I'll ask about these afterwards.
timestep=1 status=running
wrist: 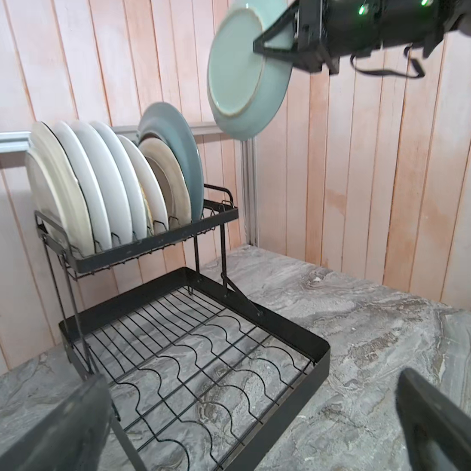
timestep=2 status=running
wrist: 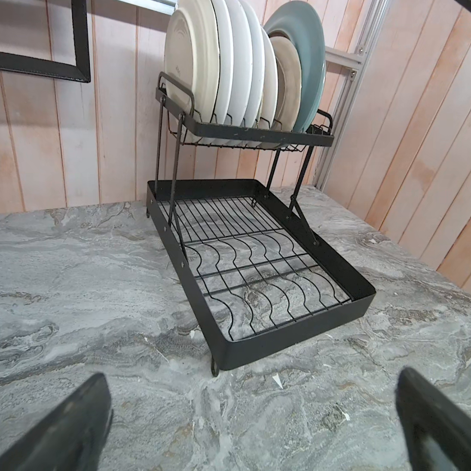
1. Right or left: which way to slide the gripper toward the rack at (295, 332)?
Hmm, right.
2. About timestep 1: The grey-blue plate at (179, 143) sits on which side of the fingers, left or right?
Left!
